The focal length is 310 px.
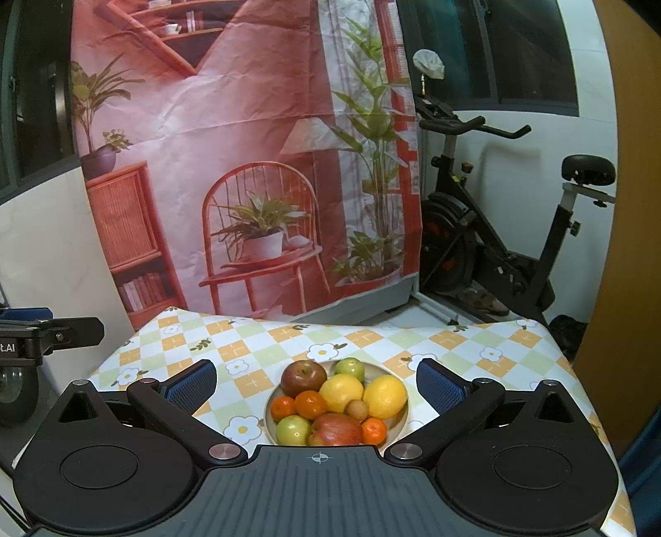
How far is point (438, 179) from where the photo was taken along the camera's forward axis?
1252 millimetres

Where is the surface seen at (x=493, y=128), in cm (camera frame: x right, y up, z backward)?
(78.8, 71.9, -107.2)

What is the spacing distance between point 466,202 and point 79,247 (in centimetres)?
162.1

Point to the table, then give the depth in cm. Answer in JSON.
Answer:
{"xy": [517, 343], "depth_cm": 47.0}

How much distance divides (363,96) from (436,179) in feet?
1.688

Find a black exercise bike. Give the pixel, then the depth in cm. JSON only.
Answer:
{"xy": [496, 248], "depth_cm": 101.6}

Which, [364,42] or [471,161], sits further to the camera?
[471,161]

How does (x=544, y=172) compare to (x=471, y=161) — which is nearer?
(x=544, y=172)

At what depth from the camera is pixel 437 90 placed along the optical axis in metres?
1.453

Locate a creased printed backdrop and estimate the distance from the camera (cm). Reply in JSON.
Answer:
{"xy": [248, 165], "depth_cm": 91.1}

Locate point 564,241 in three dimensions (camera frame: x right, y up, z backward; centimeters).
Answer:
(107.1, 20.6, -100.6)

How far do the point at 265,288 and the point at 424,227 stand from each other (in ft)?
2.657

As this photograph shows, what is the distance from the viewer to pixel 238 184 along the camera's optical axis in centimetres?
92.1

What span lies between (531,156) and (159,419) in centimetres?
149.4

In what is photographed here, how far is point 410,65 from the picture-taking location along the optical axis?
1383mm

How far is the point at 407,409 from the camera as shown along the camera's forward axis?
0.368m

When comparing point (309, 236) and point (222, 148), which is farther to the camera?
point (309, 236)

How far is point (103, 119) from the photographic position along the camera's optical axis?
2.098 ft

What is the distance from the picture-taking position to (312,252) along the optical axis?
3.727 feet

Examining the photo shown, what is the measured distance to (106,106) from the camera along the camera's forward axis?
626 mm
